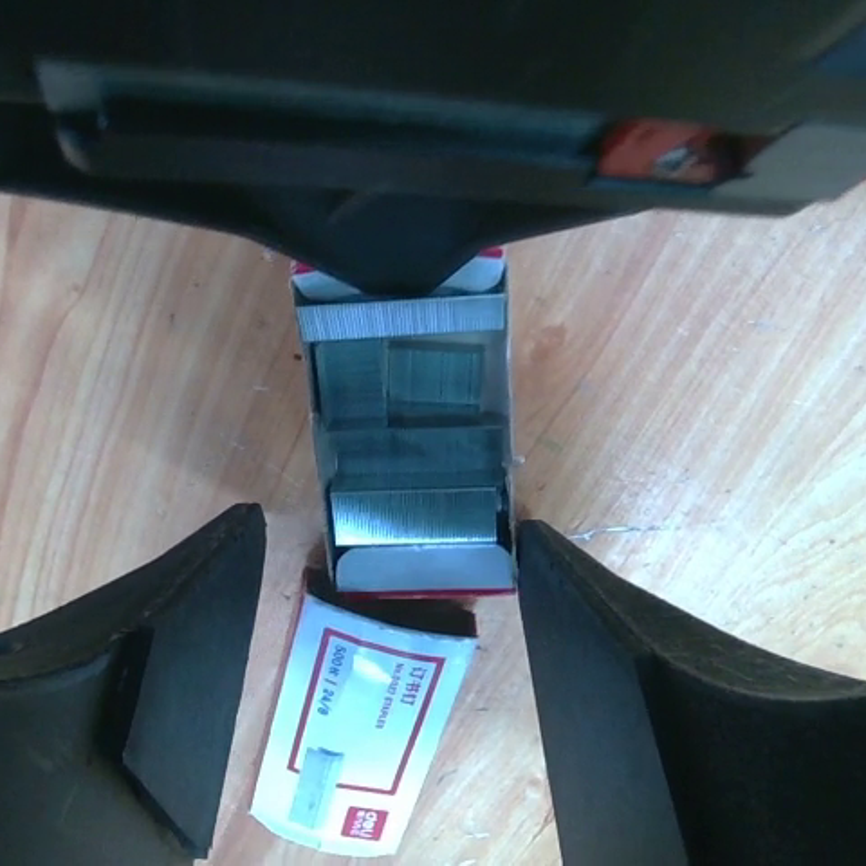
> How far are the gripper fingertips from the white box @ 368,693 in m? Answer in JSON.
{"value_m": 0.037}
> How far would my fingertips travel in a straight line to get to the red label in m? Answer in JSON.
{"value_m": 0.076}
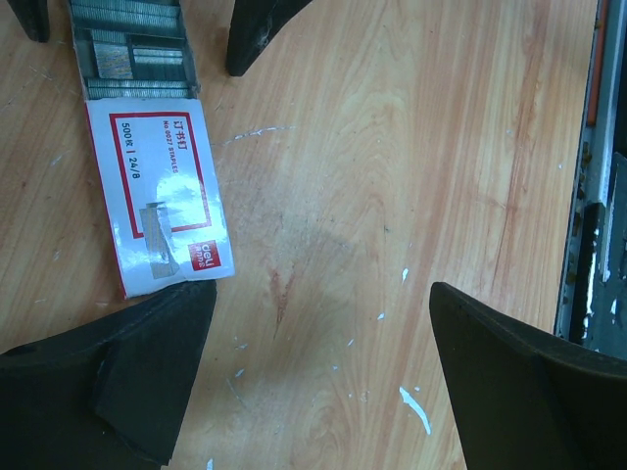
> How far are the gripper fingertips from the red label @ 203,254 in m? Answer in JSON.
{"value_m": 0.045}
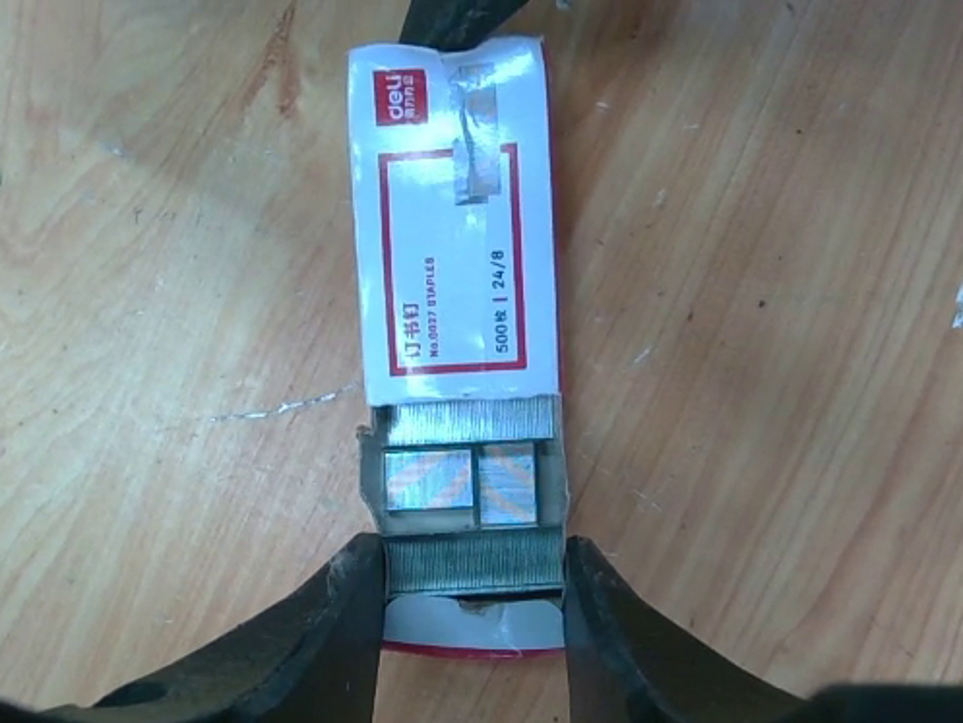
> How far are the gripper fingertips from the red label in m? Answer in JSON.
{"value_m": 0.091}
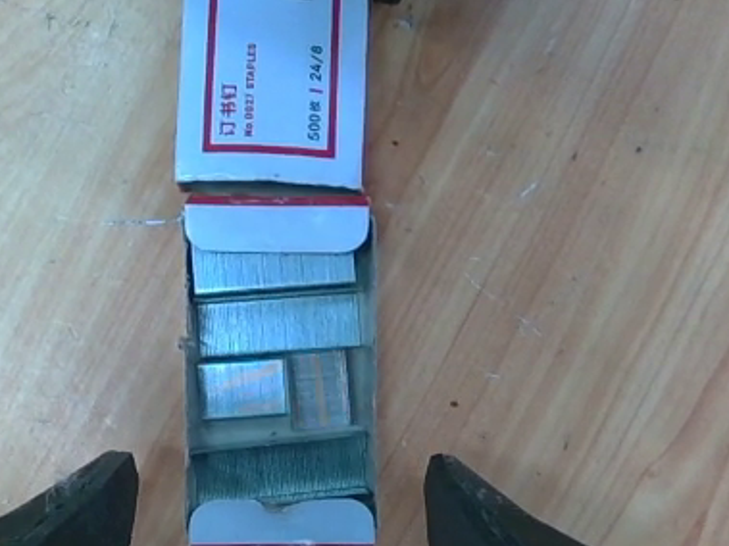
> How far are the gripper fingertips from the white box @ 270,62 in m? Answer in JSON.
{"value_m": 0.082}
